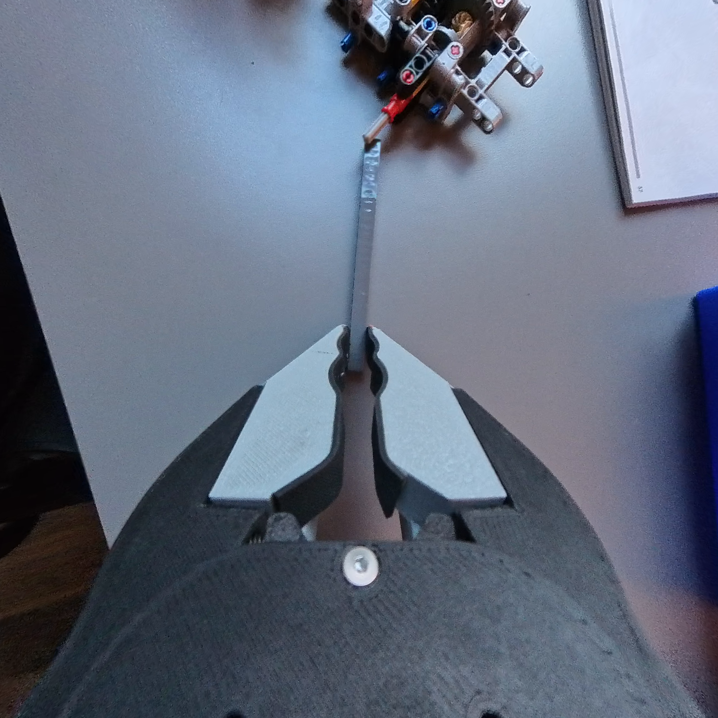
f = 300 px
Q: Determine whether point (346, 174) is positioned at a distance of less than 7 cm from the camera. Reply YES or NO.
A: NO
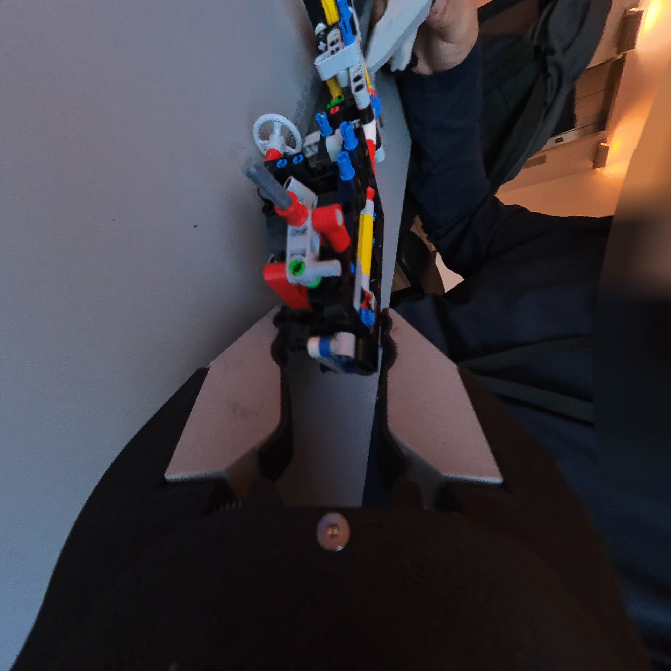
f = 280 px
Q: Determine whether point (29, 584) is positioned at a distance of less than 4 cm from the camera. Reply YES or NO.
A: NO
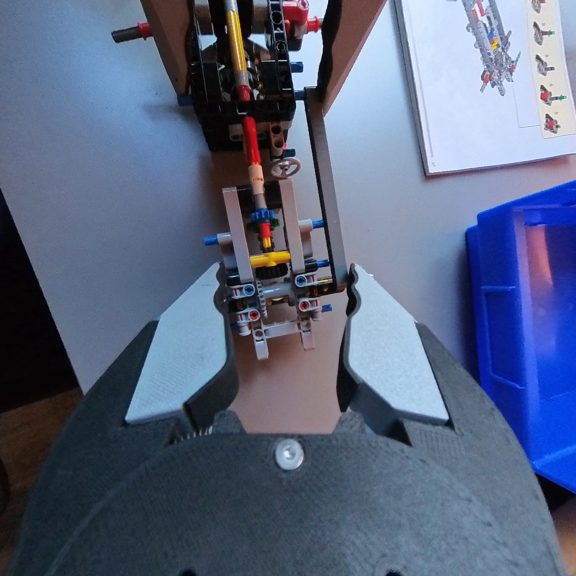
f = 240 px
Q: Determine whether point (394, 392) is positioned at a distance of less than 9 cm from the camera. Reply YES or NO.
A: YES
